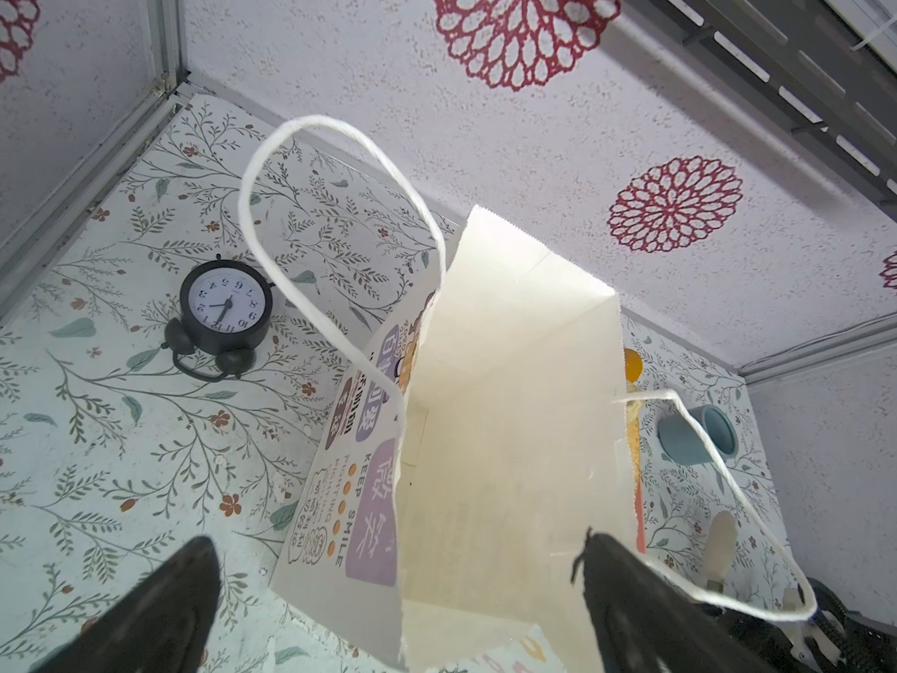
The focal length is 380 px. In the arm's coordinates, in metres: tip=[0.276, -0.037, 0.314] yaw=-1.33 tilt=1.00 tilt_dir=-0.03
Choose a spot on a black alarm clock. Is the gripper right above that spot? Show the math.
Black alarm clock: pixel (222, 323)
Where the gripper would land: (272, 554)
Error right in the picture ≈ -0.077 m
Error up in the picture ≈ 0.192 m
Picture right, in the arm's axes = (cos(yaw), sin(yaw)) = (cos(-1.33), sin(-1.33)) = (0.238, -0.971)
Picture up, in the arm's axes = (-sin(yaw), cos(yaw)) = (0.971, 0.238)
Move = error right × picture right + error up × picture up = -0.077 × (0.238, -0.971) + 0.192 × (0.971, 0.238) = (0.168, 0.120) m
Goal = tip + move = (0.276, -0.037) + (0.168, 0.120) = (0.444, 0.083) m
Length of the move = √(0.168² + 0.120²) = 0.206 m
Lined up (within 0.02 m)? 0.206 ≥ 0.02, so no
